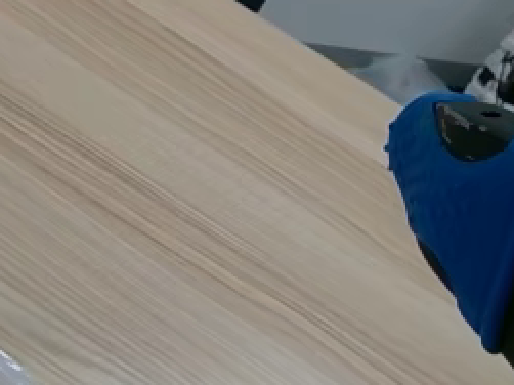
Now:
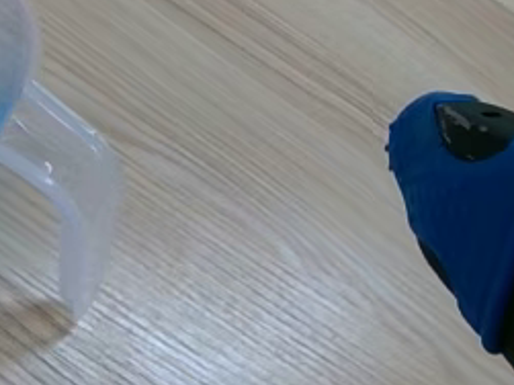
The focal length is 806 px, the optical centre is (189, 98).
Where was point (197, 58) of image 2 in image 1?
[134, 266]
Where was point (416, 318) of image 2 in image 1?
out of view
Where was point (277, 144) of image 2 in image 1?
[212, 349]
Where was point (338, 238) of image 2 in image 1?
out of view
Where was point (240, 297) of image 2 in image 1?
out of view
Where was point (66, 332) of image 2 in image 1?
out of view
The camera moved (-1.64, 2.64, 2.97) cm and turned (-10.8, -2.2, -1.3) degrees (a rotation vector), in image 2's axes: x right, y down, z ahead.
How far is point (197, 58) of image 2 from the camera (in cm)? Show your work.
Same point in image 1: (134, 266)
Lens distortion: small
Corrected for the turn = (134, 266) rotated by (10.8, 2.2, 1.3) degrees = (164, 111)
Shift in y = 111 − 58 = 53 px
Pixels from centre = 111 − 98 = 13 px
Depth = (focal length × move down − pixels from centre × move ahead) ÷ shift = (806 × 2.64 − 13 × 2.97) ÷ 53 = (2127.84 − 38.61) ÷ 53 = 2089.23 ÷ 53 = 39.4 cm
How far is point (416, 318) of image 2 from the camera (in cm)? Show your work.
Same point in image 1: out of view, so can't triangulate
Depth by eye ≈ 35.1 cm
